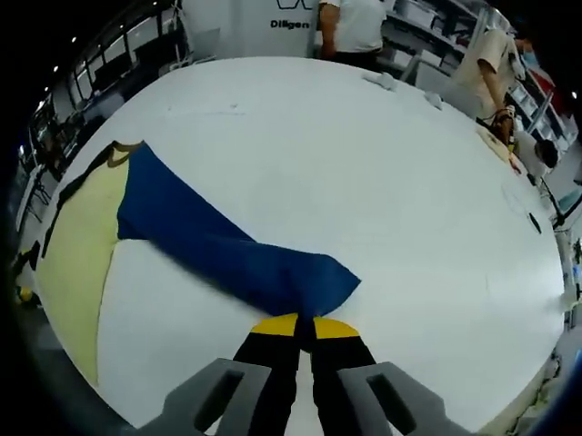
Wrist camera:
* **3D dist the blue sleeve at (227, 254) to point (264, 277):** 40 mm
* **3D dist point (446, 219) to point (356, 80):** 549 mm
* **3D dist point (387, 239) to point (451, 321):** 144 mm
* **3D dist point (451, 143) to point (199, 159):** 597 mm
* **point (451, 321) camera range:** 166 mm
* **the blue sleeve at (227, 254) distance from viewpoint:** 156 mm
